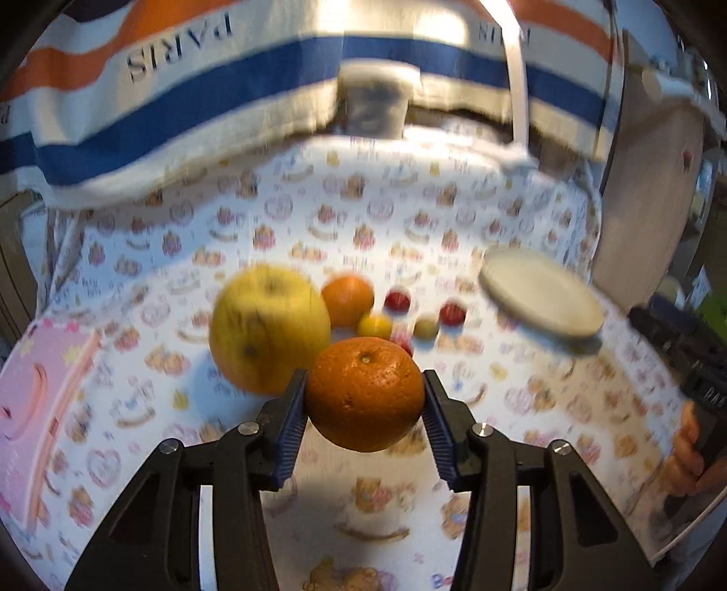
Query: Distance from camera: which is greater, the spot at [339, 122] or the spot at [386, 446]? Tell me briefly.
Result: It would be the spot at [339, 122].
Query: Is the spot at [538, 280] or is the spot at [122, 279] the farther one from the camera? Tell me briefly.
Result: I'd go with the spot at [538, 280].
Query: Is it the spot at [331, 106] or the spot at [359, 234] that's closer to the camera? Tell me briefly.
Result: Should be the spot at [331, 106].
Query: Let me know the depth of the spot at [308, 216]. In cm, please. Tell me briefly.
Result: 34.1 centimeters from the camera.
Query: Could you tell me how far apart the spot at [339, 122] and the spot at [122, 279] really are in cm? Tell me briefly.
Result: Around 36.6 centimeters.
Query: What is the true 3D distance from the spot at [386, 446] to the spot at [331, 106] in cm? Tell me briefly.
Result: Roughly 33.8 centimeters in a straight line.
